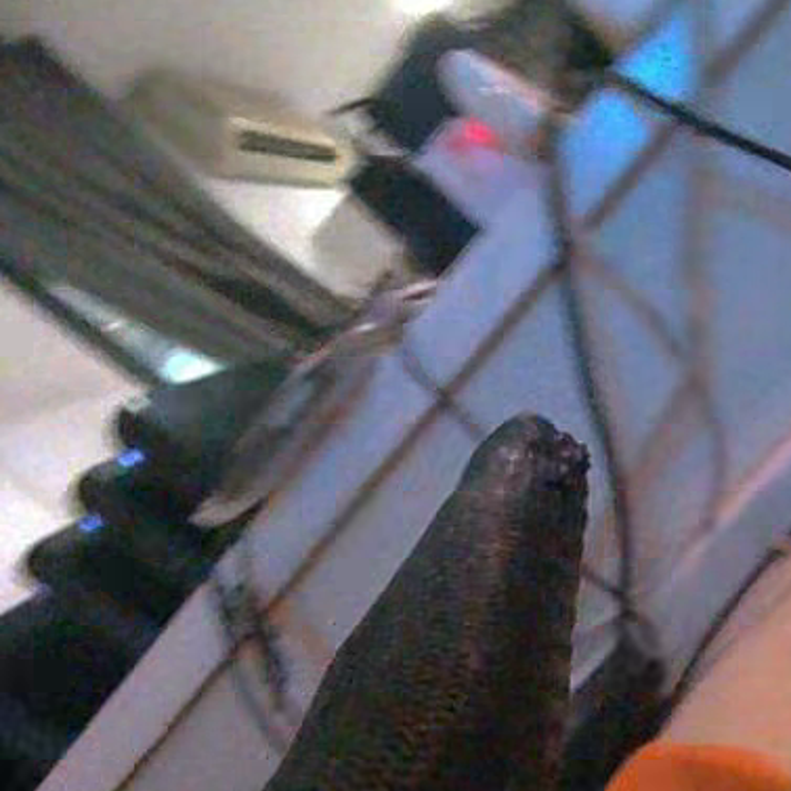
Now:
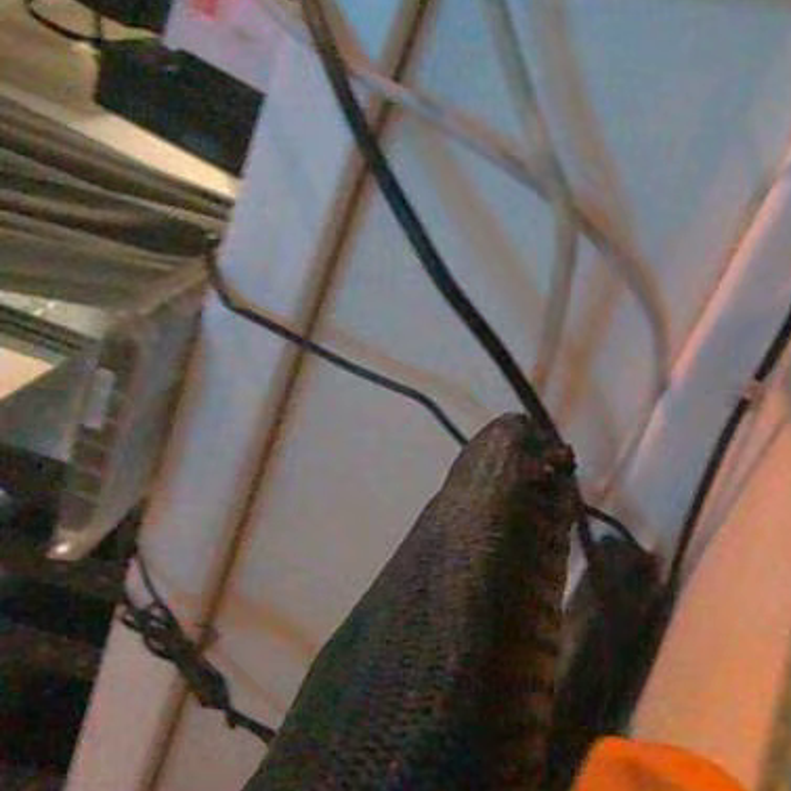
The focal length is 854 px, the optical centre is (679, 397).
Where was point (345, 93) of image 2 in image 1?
[560, 239]
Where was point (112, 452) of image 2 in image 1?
[282, 447]
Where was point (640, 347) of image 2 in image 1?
[700, 486]
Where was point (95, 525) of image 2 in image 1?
[241, 501]
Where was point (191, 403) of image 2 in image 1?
[340, 430]
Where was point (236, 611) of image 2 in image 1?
[292, 617]
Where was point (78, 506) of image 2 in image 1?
[234, 484]
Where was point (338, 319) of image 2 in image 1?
[473, 392]
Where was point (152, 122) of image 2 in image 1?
[380, 216]
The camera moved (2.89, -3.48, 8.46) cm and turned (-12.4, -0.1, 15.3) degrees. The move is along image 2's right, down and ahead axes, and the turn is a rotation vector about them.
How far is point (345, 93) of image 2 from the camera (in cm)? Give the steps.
Same point in image 1: (560, 239)
Lens distortion: small
With the camera's turn undone = (560, 239) rotated by (12.4, 0.1, -15.3) degrees = (489, 80)
Shift in x = 489 - 345 = 144 px
Pixels from centre = 489 - 679 = -190 px
Depth = (focal length · move right - pixels from centre · move ahead) / shift = (854 · 2.89 - (-190) · 8.46) / 144 = (2468.06 - (-1607.4)) / 144 = 4075.46 / 144 = 28.3 cm
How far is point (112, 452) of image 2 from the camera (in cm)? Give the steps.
Same point in image 1: (282, 447)
Lens distortion: small
With the camera's turn undone = (282, 447) rotated by (12.4, 0.1, -15.3) degrees = (287, 367)
Shift in x = 287 - 112 = 175 px
Pixels from centre = 287 - 679 = -392 px
Depth = (focal length · move right - pixels from centre · move ahead) / shift = (854 · 2.89 - (-392) · 8.46) / 175 = (2468.06 - (-3316.32)) / 175 = 5784.38 / 175 = 33.1 cm
